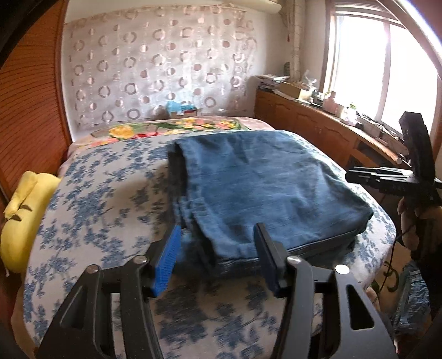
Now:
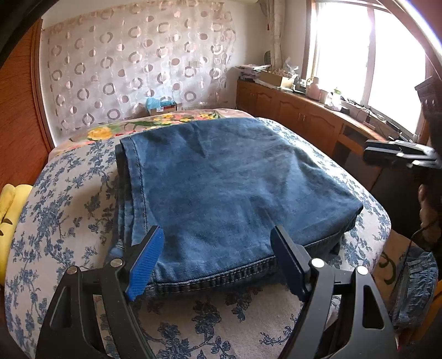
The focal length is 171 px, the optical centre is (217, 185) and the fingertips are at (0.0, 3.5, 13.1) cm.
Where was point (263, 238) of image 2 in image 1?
[302, 230]
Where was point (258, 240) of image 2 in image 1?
[299, 231]
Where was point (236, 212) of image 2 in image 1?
[282, 210]
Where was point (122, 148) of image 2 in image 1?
[176, 148]
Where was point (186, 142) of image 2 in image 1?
[232, 149]
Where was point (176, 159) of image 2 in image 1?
[225, 163]
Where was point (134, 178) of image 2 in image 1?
[192, 177]
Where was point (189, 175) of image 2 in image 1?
[237, 178]
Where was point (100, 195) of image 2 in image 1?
[148, 190]
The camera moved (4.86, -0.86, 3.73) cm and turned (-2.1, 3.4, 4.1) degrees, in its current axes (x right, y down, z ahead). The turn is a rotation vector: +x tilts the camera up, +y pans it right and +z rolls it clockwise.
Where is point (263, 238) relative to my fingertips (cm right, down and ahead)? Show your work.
In image 1: (302, 230)
Lens distortion: too large to triangulate
Depth by eye ≈ 13.9 cm
Right of the camera ≈ 4.0 cm
Down from the camera ≈ 4.6 cm
From the fingertips = (right, down, depth) − fingertips = (4.0, 4.6, 13.9) − (0.0, 3.5, 13.1) = (4.0, 1.1, 0.8) cm
Would closing now pinch that exact spot? maybe
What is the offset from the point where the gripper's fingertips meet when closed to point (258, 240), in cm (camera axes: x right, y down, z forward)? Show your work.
In image 1: (299, 231)
Lens distortion: too large to triangulate
Depth by eye ≈ 13.7 cm
Right of the camera ≈ 3.5 cm
Down from the camera ≈ 4.7 cm
From the fingertips = (right, down, depth) − fingertips = (3.5, 4.7, 13.7) − (0.0, 3.5, 13.1) = (3.5, 1.2, 0.6) cm
Would closing now pinch that exact spot? maybe
